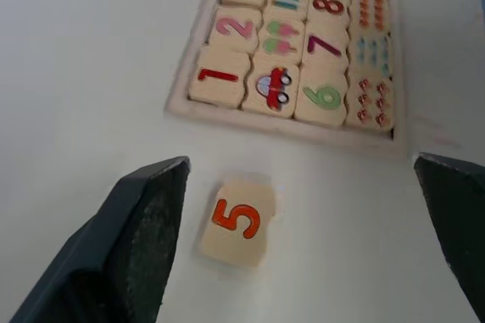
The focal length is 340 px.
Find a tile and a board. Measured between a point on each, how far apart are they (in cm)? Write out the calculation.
Tile: pixel (240, 221), depth ≈ 15.0 cm
Board: pixel (280, 124), depth ≈ 17.5 cm
Difference in the image plane ≈ 4.8 cm
Depth difference = 17.5 - 15.0 = 2.5 cm
Total distance = √(difference in the image plane² + depth difference²) = √(4.8² + 2.5²) = 5.4 cm
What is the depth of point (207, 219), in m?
0.151
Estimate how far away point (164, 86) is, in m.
0.178
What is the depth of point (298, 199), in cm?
16.1
